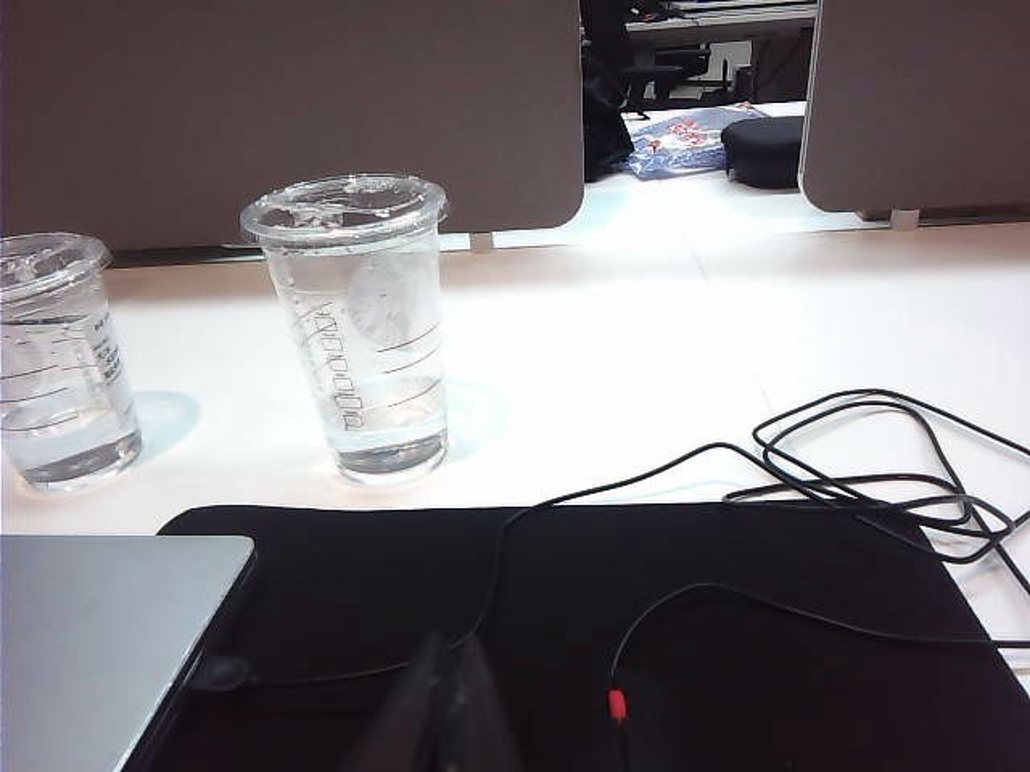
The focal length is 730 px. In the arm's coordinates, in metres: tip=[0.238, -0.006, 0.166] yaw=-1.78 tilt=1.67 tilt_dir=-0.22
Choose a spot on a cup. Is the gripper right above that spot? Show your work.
Cup: pixel (348, 242)
Where the gripper would land: below the image
Gap right in the image ≈ -0.072 m
Gap up in the image ≈ 0.242 m
Image right, in the arm's axes = (cos(yaw), sin(yaw)) = (cos(-1.78), sin(-1.78)) = (-0.208, -0.978)
Image up, in the arm's axes = (-sin(yaw), cos(yaw)) = (0.978, -0.208)
Move = gap right × image right + gap up × image up = -0.072 × (-0.208, -0.978) + 0.242 × (0.978, -0.208) = (0.252, 0.020) m
New position = tip + move = (0.238, -0.006) + (0.252, 0.020) = (0.490, 0.014) m
Length of the move = √(0.252² + 0.020²) = 0.253 m
Lined up (within 0.02 m)? 0.253 ≥ 0.02, so no
